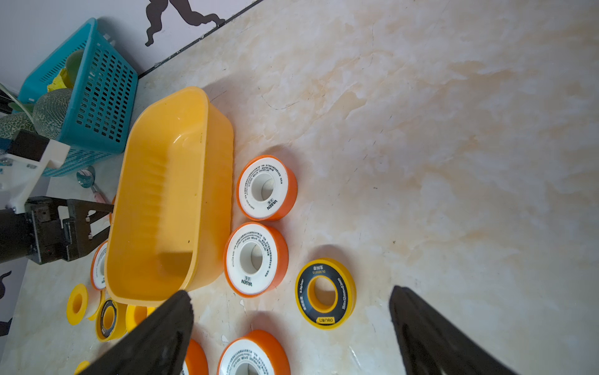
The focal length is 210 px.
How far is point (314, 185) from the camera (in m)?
0.244
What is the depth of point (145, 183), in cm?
32.6
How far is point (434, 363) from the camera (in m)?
0.074
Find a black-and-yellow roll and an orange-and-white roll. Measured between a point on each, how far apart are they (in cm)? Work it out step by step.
Black-and-yellow roll: pixel (325, 317), depth ≈ 19.1 cm
Orange-and-white roll: pixel (267, 205), depth ≈ 23.6 cm
Gap in the image plane ≈ 10.8 cm
Depth gap = 23.6 - 19.1 = 4.5 cm
Straight-line distance = sqrt(gap in the image plane^2 + depth gap^2) = sqrt(10.8^2 + 4.5^2) = 11.7 cm
